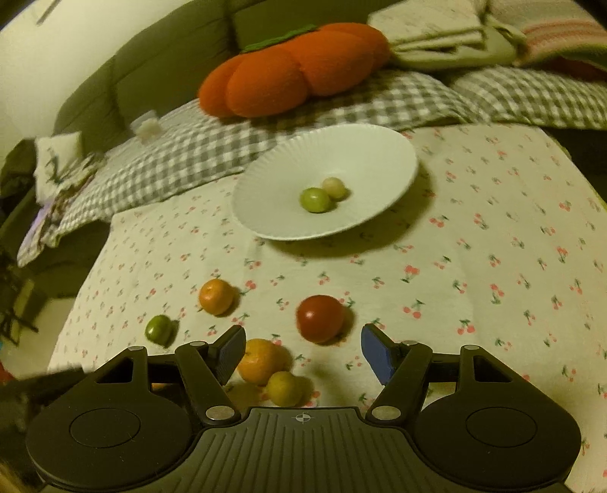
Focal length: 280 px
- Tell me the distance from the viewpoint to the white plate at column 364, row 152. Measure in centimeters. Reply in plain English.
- Depth: 32.7 centimeters.
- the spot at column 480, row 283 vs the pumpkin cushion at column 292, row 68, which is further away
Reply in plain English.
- The farther one is the pumpkin cushion at column 292, row 68.
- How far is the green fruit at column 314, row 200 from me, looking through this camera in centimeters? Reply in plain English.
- It's about 29.4 centimeters away.
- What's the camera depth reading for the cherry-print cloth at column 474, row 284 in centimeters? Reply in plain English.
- Roughly 19.9 centimeters.
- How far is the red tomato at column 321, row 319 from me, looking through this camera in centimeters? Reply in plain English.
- Estimated at 20.1 centimeters.
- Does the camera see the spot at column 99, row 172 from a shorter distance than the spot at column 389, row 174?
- No
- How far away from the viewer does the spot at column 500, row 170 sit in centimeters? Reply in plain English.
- Approximately 26.2 centimeters.
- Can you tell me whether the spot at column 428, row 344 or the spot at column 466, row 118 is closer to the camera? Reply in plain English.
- That would be the spot at column 428, row 344.
